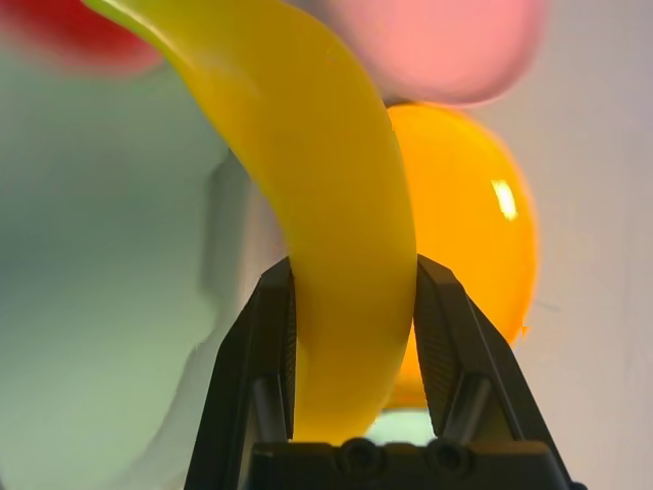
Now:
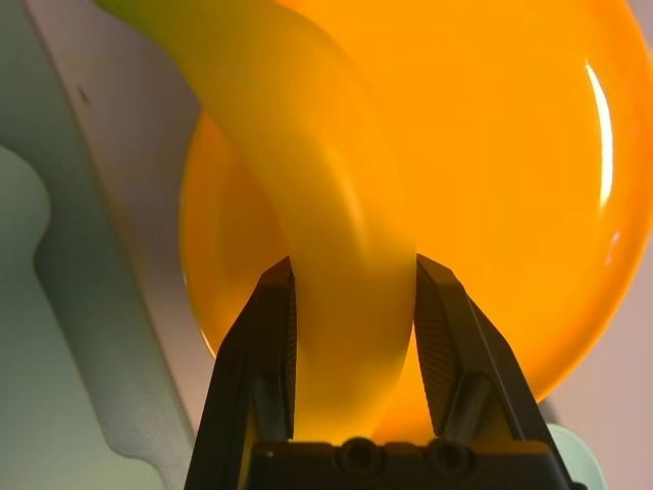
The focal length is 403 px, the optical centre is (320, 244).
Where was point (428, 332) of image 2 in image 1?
on the gripper
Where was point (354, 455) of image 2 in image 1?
on the gripper
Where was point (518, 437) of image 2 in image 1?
on the gripper
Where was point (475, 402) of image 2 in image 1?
on the gripper
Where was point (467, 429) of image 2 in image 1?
on the gripper
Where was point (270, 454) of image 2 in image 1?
on the gripper
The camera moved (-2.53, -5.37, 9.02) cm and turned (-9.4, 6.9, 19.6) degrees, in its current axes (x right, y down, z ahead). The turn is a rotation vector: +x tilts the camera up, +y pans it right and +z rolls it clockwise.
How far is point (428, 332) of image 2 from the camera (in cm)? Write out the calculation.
Match in image 1: it moves with the camera, so can't triangulate
Depth ≈ 10.3 cm
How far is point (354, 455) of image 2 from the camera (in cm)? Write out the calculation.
Match in image 1: it moves with the camera, so can't triangulate
Depth ≈ 6.2 cm
